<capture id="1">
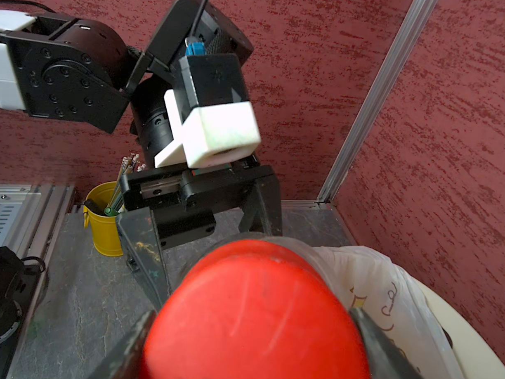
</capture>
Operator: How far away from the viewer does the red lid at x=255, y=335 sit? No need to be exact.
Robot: Looking through the camera, the red lid at x=255, y=335 is about 76 mm away.
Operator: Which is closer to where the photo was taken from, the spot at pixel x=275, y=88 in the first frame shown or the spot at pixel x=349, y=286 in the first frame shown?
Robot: Looking at the spot at pixel x=275, y=88 in the first frame shown and the spot at pixel x=349, y=286 in the first frame shown, the camera sits closer to the spot at pixel x=349, y=286 in the first frame shown.
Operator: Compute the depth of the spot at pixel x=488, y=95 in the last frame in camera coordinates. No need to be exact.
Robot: The spot at pixel x=488, y=95 in the last frame sits 477 mm from the camera.
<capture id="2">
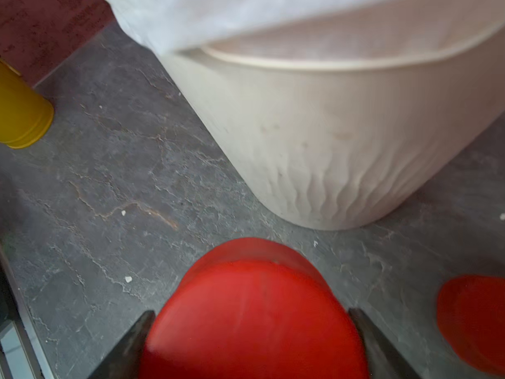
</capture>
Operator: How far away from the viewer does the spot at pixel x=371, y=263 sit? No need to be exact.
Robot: The distance between the lens and the spot at pixel x=371, y=263 is 285 mm.
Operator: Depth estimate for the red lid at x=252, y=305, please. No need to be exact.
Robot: The camera's distance to the red lid at x=252, y=305 comes out to 81 mm.
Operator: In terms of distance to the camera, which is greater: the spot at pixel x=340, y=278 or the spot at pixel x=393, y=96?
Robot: Measured from the camera, the farther of the spot at pixel x=340, y=278 and the spot at pixel x=393, y=96 is the spot at pixel x=340, y=278.
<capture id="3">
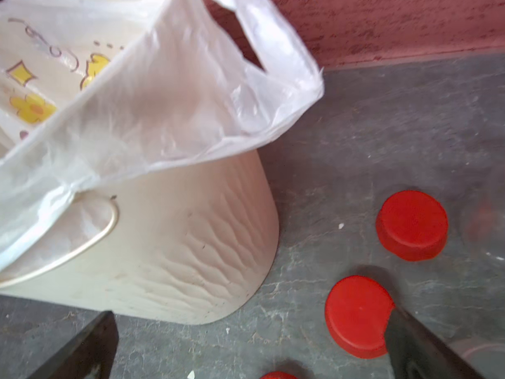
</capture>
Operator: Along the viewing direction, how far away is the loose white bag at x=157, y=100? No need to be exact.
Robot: The loose white bag at x=157, y=100 lies at roughly 121 mm from the camera.
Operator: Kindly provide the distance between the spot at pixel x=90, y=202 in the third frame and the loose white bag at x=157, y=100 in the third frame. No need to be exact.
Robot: Between the spot at pixel x=90, y=202 in the third frame and the loose white bag at x=157, y=100 in the third frame, the distance is 52 mm.
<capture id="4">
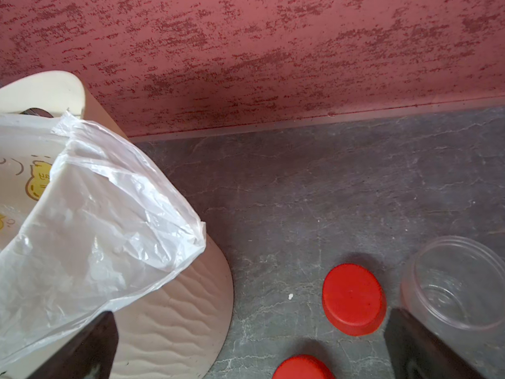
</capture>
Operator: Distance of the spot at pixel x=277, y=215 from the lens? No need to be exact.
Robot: Relative to the camera, the spot at pixel x=277, y=215 sits at a depth of 438 mm.
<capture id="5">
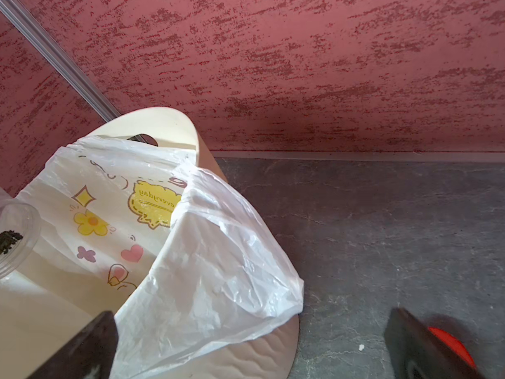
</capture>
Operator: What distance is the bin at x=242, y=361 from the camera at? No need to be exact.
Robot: Looking through the camera, the bin at x=242, y=361 is about 262 mm away.
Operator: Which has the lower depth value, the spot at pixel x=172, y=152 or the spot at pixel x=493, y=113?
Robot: Of the spot at pixel x=172, y=152 and the spot at pixel x=493, y=113, the camera is closer to the spot at pixel x=172, y=152.
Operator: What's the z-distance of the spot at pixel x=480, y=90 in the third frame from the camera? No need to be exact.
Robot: The depth of the spot at pixel x=480, y=90 in the third frame is 385 mm.
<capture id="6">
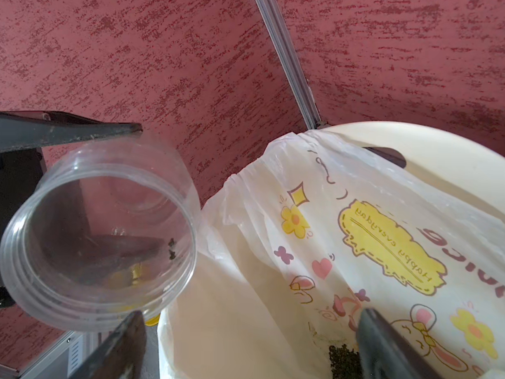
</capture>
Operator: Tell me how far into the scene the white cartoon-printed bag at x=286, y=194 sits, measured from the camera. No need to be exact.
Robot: From the lens, the white cartoon-printed bag at x=286, y=194 is about 294 mm away.
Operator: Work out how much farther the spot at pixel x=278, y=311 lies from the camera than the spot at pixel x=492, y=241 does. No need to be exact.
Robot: Measured from the camera, the spot at pixel x=278, y=311 sits behind the spot at pixel x=492, y=241 by 146 mm.
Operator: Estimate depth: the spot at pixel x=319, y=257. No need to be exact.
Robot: From the viewpoint of this photo, the spot at pixel x=319, y=257 is 304 mm away.
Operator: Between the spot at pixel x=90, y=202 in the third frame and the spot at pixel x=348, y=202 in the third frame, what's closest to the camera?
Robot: Of the spot at pixel x=90, y=202 in the third frame and the spot at pixel x=348, y=202 in the third frame, the camera is closer to the spot at pixel x=90, y=202 in the third frame.
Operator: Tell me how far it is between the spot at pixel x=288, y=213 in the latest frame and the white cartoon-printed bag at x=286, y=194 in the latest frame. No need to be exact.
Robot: The actual distance between the spot at pixel x=288, y=213 in the latest frame and the white cartoon-printed bag at x=286, y=194 in the latest frame is close to 20 mm.
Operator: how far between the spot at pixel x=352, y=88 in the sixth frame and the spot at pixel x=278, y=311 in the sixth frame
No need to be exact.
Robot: Measured point to point, the spot at pixel x=352, y=88 in the sixth frame and the spot at pixel x=278, y=311 in the sixth frame are 495 mm apart.
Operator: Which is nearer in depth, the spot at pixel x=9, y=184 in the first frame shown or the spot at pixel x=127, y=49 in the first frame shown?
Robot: Comparing the spot at pixel x=9, y=184 in the first frame shown and the spot at pixel x=127, y=49 in the first frame shown, the smaller distance from the camera belongs to the spot at pixel x=127, y=49 in the first frame shown.
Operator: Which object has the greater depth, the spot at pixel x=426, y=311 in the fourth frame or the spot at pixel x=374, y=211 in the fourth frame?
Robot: Of the spot at pixel x=426, y=311 in the fourth frame and the spot at pixel x=374, y=211 in the fourth frame, the more remote from the camera is the spot at pixel x=374, y=211 in the fourth frame.
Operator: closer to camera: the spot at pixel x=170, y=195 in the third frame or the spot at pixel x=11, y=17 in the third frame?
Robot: From the camera's viewpoint, the closer of the spot at pixel x=170, y=195 in the third frame and the spot at pixel x=11, y=17 in the third frame is the spot at pixel x=170, y=195 in the third frame.
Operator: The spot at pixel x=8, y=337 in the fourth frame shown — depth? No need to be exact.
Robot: The camera is separated from the spot at pixel x=8, y=337 in the fourth frame shown by 135 mm.
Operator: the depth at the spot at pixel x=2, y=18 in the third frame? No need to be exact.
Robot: The spot at pixel x=2, y=18 in the third frame appears at a camera distance of 242 mm.
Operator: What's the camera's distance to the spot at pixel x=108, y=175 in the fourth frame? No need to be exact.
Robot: The spot at pixel x=108, y=175 in the fourth frame sits 154 mm from the camera.
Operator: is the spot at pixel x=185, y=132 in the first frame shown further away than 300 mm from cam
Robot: no
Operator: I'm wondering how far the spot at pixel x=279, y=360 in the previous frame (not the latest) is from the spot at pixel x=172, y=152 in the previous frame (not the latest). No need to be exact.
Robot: The real-world distance between the spot at pixel x=172, y=152 in the previous frame (not the latest) and the spot at pixel x=279, y=360 in the previous frame (not the latest) is approximately 251 mm.
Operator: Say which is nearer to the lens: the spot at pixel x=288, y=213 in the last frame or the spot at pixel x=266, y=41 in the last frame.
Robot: Of the two, the spot at pixel x=288, y=213 in the last frame and the spot at pixel x=266, y=41 in the last frame, the one nearest the camera is the spot at pixel x=288, y=213 in the last frame.
